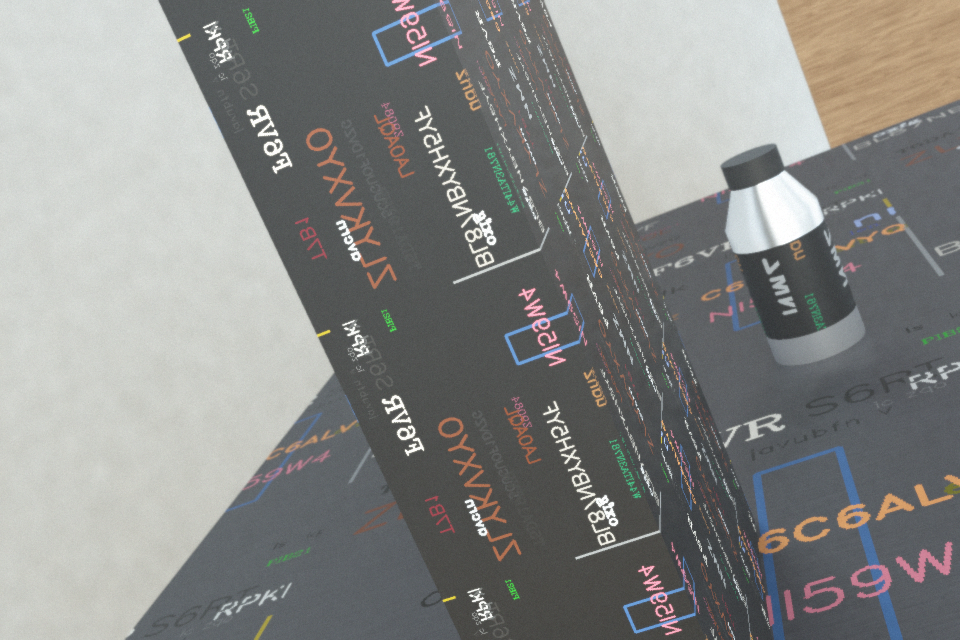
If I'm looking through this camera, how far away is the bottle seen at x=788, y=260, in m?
Approximately 0.630 metres.
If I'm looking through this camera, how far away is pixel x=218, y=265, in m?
Approximately 3.241 metres.
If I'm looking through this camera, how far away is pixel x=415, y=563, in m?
Approximately 0.613 metres.
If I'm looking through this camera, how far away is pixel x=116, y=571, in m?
Approximately 2.939 metres.
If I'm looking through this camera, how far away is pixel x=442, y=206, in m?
Approximately 0.278 metres.
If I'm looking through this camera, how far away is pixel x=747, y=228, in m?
Approximately 0.634 metres.
